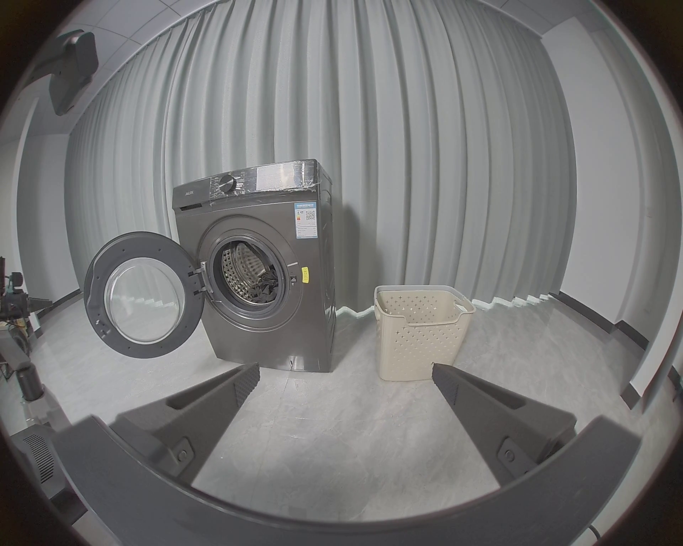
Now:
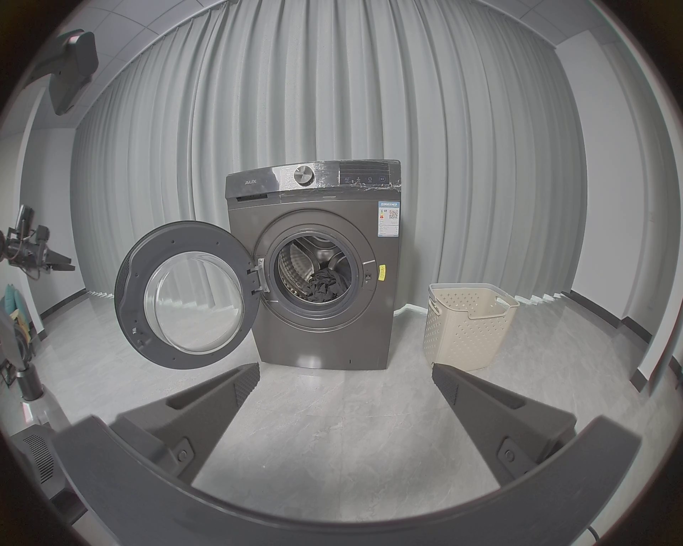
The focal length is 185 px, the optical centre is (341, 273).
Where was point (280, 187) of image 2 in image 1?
[210, 196]
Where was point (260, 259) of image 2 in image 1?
[203, 263]
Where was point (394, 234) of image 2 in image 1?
[313, 236]
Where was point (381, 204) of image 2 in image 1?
[297, 205]
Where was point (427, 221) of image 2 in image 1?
[387, 220]
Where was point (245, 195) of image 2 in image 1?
[185, 205]
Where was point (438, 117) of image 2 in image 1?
[398, 110]
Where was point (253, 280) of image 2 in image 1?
[195, 282]
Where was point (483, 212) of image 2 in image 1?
[452, 209]
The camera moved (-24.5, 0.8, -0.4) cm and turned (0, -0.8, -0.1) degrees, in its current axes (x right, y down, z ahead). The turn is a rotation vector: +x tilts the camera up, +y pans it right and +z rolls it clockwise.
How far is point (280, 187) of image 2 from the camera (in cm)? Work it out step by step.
Match in image 1: (210, 196)
Lens distortion: too large to triangulate
Depth by eye ≈ 53.5 cm
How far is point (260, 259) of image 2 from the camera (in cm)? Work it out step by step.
Match in image 1: (203, 263)
Lens distortion: too large to triangulate
Depth by eye ≈ 63.9 cm
